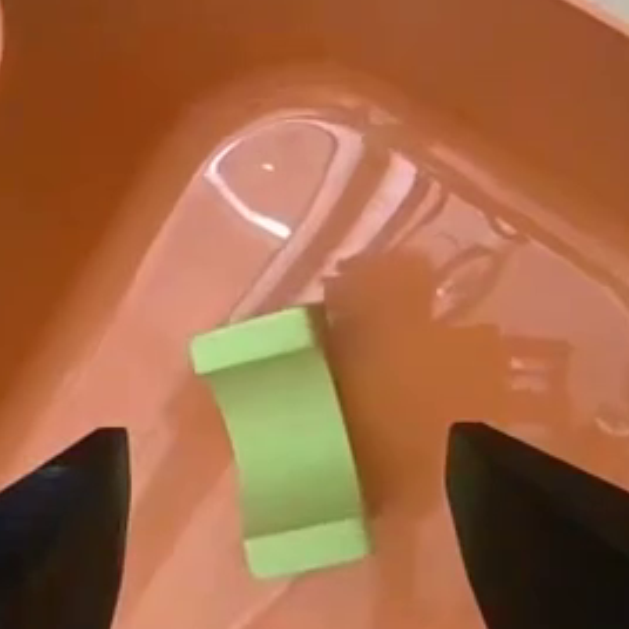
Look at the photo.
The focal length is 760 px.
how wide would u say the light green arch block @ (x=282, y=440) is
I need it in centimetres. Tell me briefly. The real width of the light green arch block @ (x=282, y=440) is roughly 2.9 centimetres.
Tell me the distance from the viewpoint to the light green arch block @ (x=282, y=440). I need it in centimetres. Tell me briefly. In this image, the depth of the light green arch block @ (x=282, y=440) is roughly 18.6 centimetres.
